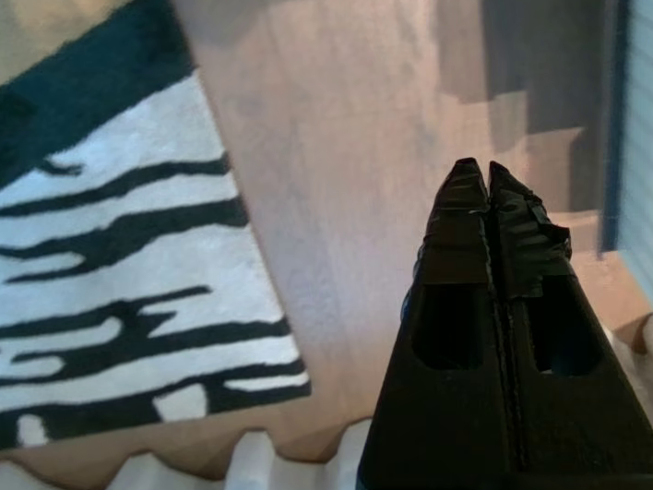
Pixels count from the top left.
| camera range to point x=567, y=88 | 64.0 centimeters. |
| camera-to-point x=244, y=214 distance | 74.5 centimeters. |
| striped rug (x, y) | x=67, y=253 |
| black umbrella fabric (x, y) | Can't see any black umbrella fabric. |
